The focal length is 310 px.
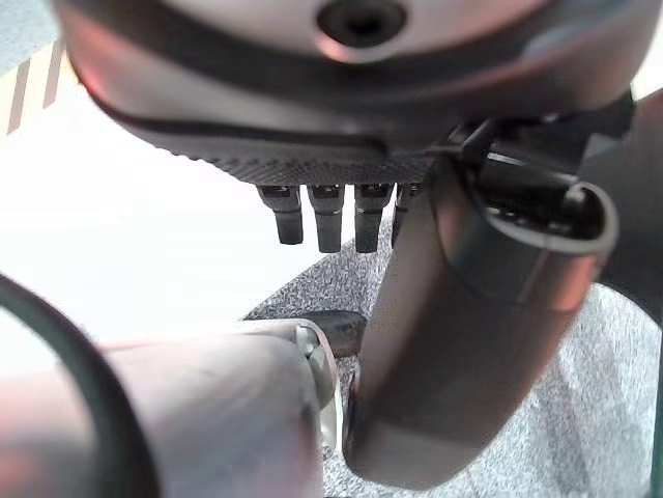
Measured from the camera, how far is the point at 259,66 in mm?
50

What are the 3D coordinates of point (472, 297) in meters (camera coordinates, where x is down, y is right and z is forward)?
(0.007, 0.025, 0.063)

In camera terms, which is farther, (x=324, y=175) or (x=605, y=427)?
(x=605, y=427)

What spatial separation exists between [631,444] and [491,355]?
750 millimetres

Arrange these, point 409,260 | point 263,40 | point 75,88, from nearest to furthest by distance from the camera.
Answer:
point 263,40 < point 409,260 < point 75,88

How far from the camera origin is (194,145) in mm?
68

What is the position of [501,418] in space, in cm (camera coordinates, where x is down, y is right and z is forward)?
(4.0, 3.9, 8.0)

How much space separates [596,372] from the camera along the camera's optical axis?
0.557 m

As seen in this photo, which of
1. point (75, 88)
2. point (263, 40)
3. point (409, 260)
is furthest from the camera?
point (75, 88)

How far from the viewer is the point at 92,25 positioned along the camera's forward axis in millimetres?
45

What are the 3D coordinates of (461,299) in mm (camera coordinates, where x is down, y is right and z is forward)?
(8, 23, 64)

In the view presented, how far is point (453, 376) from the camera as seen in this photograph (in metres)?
0.074

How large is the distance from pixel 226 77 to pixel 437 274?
0.052 meters

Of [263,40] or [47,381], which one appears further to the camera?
[47,381]

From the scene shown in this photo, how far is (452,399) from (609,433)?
0.701 metres

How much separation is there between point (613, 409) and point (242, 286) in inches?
26.65

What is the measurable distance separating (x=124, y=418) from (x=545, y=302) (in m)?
0.092

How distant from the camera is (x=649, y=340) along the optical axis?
1.891 feet

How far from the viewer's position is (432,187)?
67 mm

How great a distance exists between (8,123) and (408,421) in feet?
2.291

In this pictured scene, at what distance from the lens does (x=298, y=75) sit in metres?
0.051

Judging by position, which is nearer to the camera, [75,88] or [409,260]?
[409,260]

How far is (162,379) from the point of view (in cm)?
14.4
